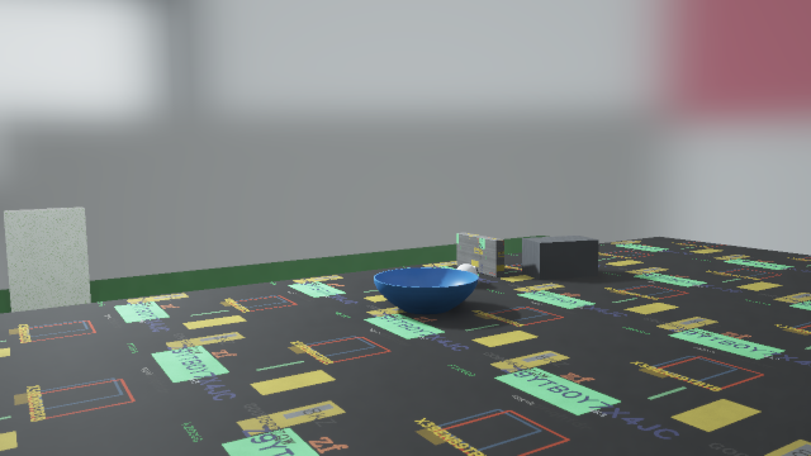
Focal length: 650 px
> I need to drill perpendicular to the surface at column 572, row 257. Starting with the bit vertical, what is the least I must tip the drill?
90 degrees.
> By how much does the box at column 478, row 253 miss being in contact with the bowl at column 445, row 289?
14 cm.
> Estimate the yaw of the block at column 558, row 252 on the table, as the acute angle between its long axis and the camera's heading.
73 degrees.
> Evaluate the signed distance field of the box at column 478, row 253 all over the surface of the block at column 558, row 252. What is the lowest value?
3 cm.
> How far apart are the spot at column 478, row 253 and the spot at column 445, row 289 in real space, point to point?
27 cm.
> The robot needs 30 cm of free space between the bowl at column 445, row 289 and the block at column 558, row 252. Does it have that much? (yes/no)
No.
